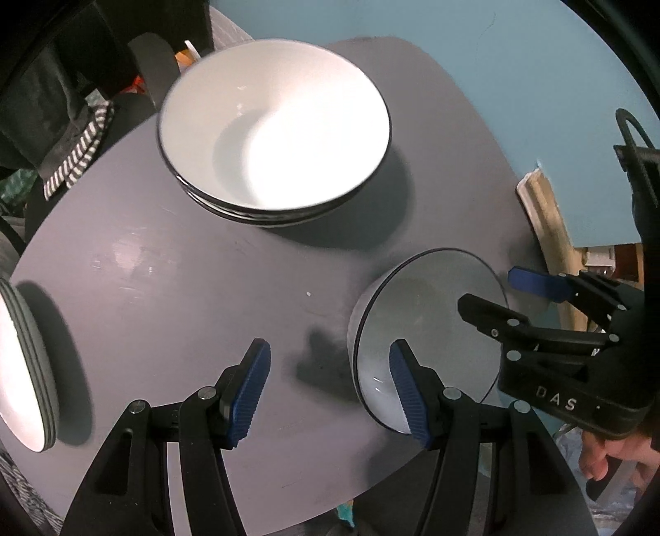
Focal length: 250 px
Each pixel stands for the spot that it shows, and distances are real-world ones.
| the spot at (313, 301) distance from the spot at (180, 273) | 9 centimeters |
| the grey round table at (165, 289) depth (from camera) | 14 centimeters |
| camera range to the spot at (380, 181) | 17 centimeters |
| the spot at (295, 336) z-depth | 16 centimeters |
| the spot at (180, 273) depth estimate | 14 centimeters |
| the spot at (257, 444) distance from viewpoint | 15 centimeters |
